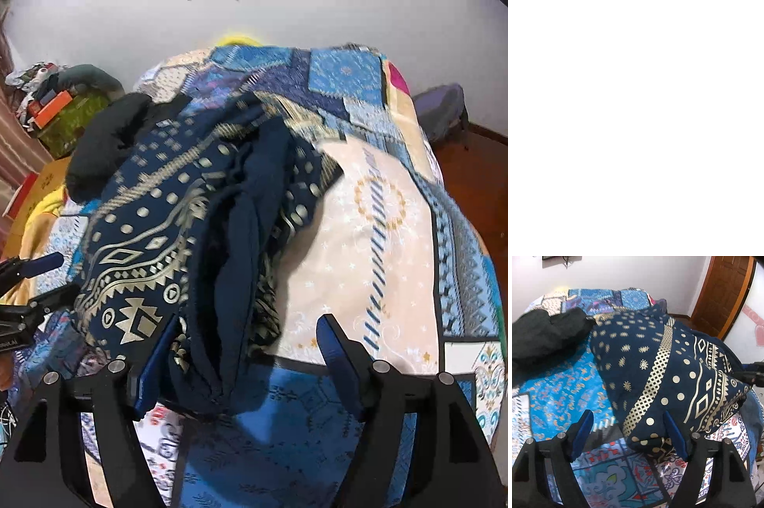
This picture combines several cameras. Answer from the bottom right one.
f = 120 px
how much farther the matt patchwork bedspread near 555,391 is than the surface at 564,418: 3 centimetres
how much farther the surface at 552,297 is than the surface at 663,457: 23 centimetres
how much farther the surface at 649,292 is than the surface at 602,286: 33 centimetres
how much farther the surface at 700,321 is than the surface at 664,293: 36 centimetres
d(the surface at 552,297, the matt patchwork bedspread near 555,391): 50 centimetres
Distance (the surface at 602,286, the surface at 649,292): 66 centimetres
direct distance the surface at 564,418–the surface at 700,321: 233 centimetres
